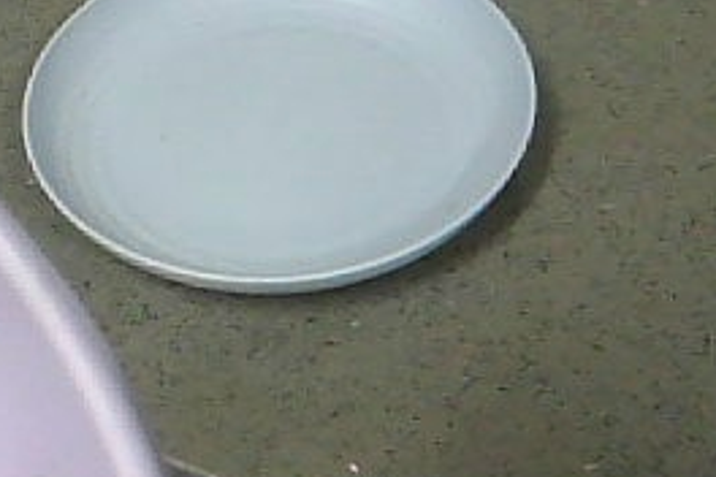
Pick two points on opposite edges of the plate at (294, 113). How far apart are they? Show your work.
True size ≈ 21.7 cm
Endpoints: (25, 113), (532, 113)
Size in pixels = 532 − 25 = 507 px
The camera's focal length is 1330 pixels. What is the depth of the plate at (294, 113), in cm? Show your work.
Distance = focal length × true size / size in pixels = 1330 × 21.7 / 507 = 56.9 cm
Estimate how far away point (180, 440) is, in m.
0.501
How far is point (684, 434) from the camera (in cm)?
48.3
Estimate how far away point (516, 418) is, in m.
0.493
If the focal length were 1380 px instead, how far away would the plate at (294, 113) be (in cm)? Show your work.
Distance = focal length × true size / size in pixels = 1380 × 21.7 / 507 = 59.1 cm
